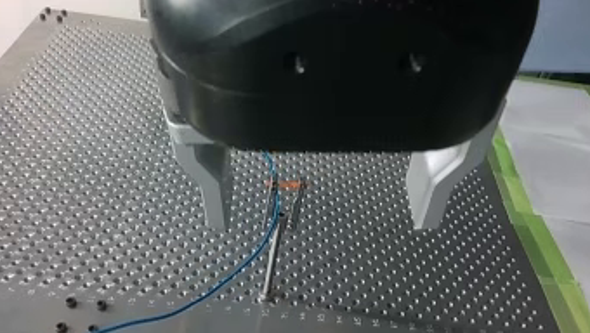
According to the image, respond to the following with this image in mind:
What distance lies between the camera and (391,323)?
567mm

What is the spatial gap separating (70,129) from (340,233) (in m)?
0.409

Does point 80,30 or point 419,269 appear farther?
point 80,30

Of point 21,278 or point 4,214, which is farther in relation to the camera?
point 4,214

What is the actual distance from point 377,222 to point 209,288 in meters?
0.242

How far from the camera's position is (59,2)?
4.817 feet

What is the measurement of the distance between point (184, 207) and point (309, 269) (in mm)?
177

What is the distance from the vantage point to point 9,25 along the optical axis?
4.959ft

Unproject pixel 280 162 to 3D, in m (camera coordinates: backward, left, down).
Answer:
(-0.759, 0.021, -0.006)

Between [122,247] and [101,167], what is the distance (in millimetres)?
147

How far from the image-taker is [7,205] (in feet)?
2.013

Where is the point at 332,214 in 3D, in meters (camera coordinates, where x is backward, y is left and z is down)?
(-0.689, -0.049, 0.063)

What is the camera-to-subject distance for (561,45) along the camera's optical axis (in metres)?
1.170

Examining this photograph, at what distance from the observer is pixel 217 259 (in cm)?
60.0

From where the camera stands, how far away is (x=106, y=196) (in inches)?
25.62

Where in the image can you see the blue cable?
(243,266)

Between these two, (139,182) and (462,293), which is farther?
(139,182)

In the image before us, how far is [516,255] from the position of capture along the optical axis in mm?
680

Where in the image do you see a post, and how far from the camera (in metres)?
(273, 264), 0.539 metres
